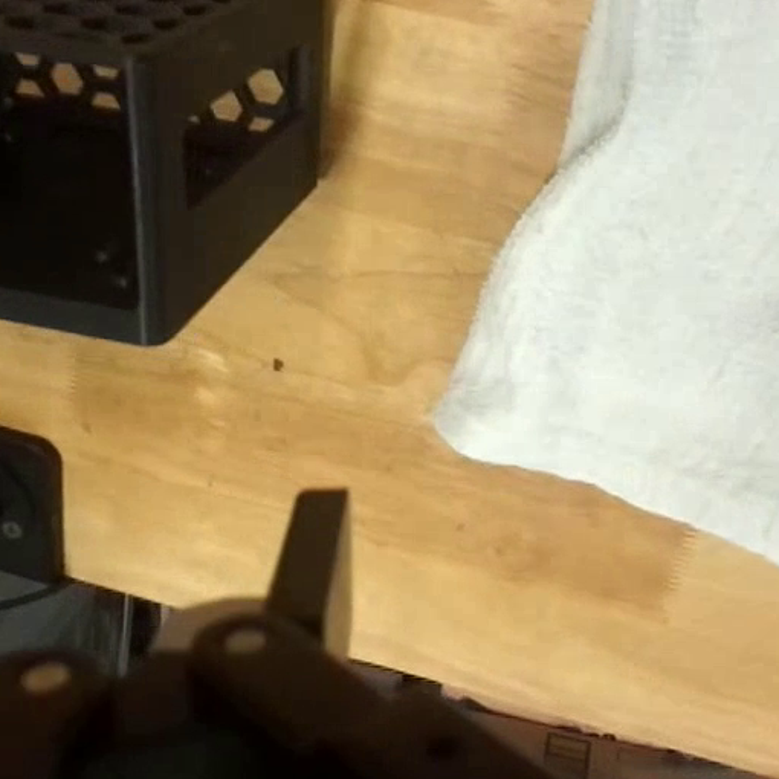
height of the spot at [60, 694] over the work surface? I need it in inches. 12.3 inches
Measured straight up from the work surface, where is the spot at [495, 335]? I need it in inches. 0.8 inches
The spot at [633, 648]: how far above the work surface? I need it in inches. 0.0 inches
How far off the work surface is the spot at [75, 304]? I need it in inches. 5.4 inches
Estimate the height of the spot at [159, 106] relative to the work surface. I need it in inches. 5.1 inches
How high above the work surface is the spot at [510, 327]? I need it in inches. 0.9 inches
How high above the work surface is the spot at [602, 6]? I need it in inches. 0.0 inches
